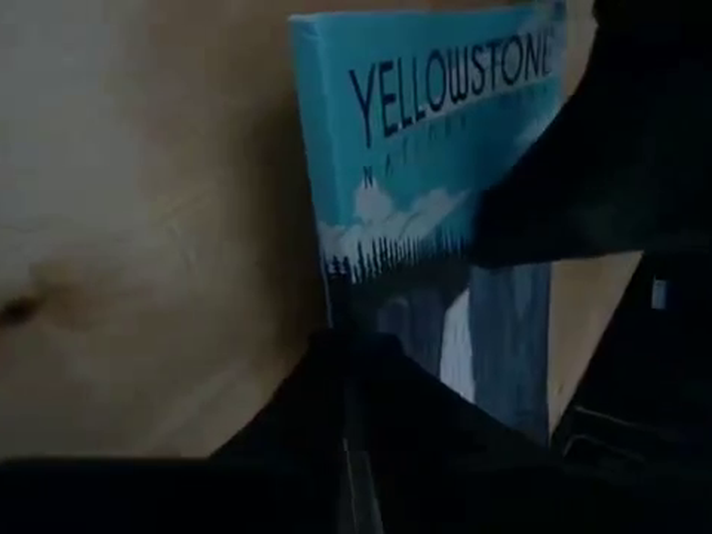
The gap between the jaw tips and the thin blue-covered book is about 2.4 inches.
